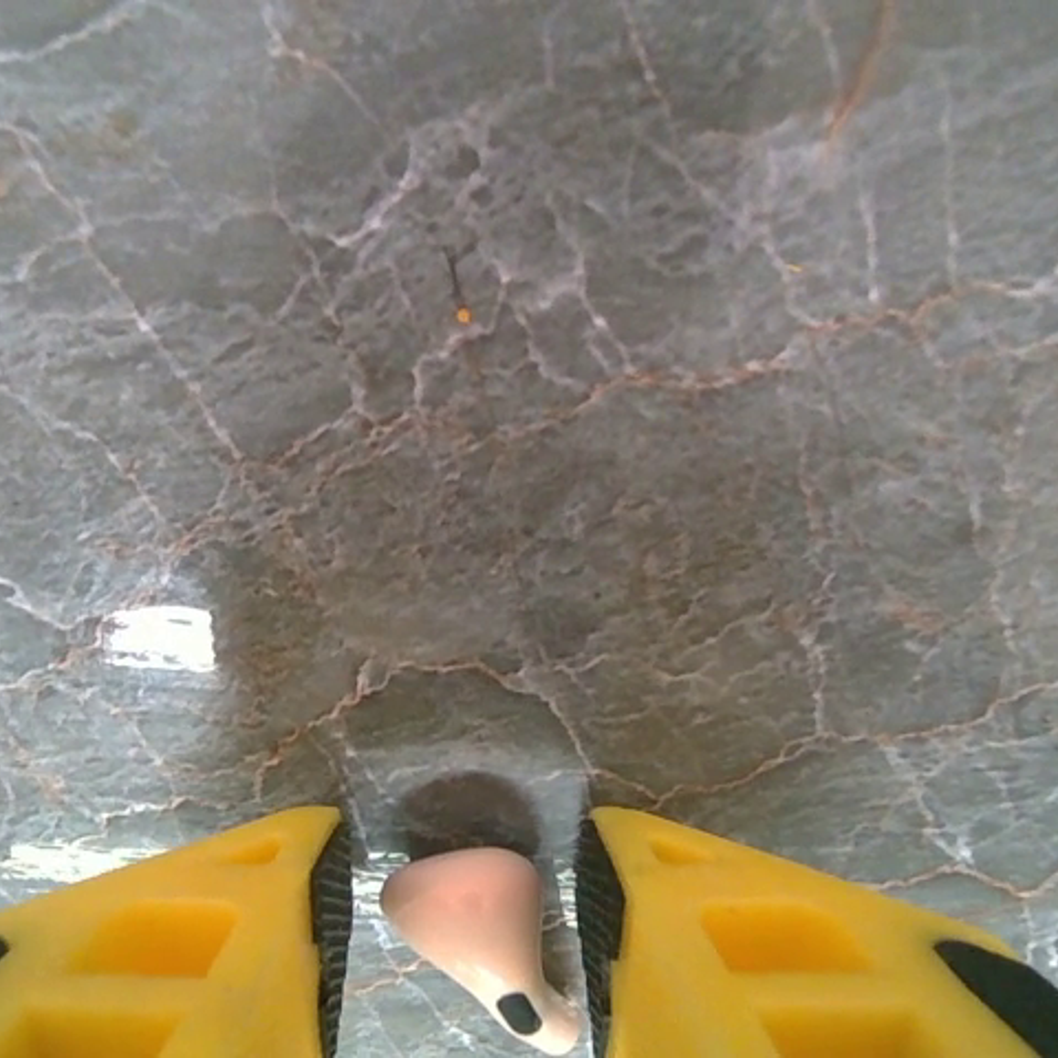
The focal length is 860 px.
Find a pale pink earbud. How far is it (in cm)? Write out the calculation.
Location: (466, 915)
Edge pixels: (460, 985), (543, 887)
Apparent size = sqrt((543 - 460)**2 + (985 - 887)**2) = 128 px
Physical size ~ 1.3 cm
Distance from the camera = focal length * physical size / apparent size = 860 * 1.3 / 128 = 8.7 cm
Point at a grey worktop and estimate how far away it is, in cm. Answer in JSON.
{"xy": [631, 331], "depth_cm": 6.9}
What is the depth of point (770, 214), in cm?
6.5
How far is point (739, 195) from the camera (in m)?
0.065
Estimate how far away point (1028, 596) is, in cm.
7.6
